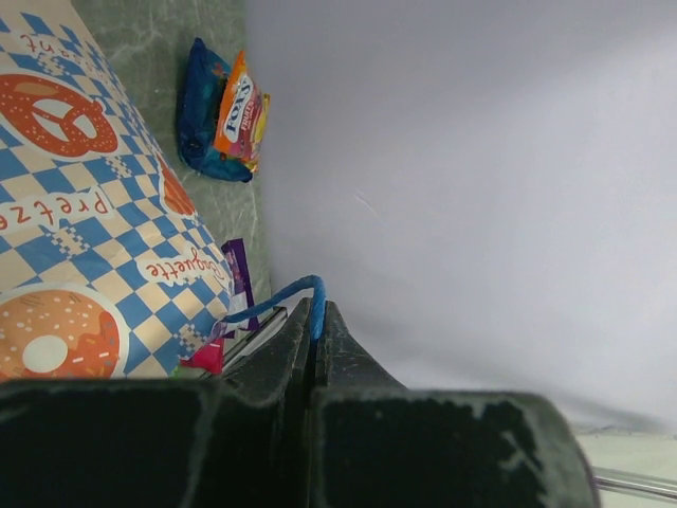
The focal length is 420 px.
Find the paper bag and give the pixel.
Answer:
(74, 212)

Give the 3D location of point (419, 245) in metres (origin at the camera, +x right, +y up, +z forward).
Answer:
(0.165, 0.024, 0.836)

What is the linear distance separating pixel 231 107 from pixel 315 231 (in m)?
0.360

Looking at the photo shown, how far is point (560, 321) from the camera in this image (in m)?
0.812

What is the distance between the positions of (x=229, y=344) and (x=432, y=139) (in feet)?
1.734

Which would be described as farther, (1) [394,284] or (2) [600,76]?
(1) [394,284]

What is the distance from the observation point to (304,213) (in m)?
0.883

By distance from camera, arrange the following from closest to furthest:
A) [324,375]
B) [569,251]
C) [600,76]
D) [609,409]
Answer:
1. [324,375]
2. [600,76]
3. [569,251]
4. [609,409]

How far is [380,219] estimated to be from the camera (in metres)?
0.841

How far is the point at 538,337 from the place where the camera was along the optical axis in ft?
2.738

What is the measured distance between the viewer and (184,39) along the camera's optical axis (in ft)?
1.988

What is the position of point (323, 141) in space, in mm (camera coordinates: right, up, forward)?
(-28, 230, 823)

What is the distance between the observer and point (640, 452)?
864 mm

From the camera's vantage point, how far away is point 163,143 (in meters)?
0.570

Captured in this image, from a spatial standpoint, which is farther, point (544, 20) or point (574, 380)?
point (574, 380)

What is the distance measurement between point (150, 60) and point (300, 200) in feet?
1.311

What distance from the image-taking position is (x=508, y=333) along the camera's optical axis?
85.0 centimetres

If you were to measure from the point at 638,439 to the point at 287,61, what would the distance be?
106.2 cm
